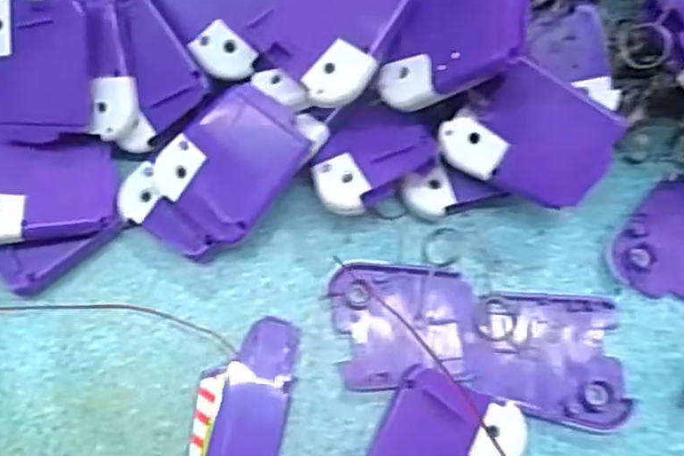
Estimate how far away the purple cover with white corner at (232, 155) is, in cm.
29.4
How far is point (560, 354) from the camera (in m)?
0.284
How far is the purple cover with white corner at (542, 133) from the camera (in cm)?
28.4
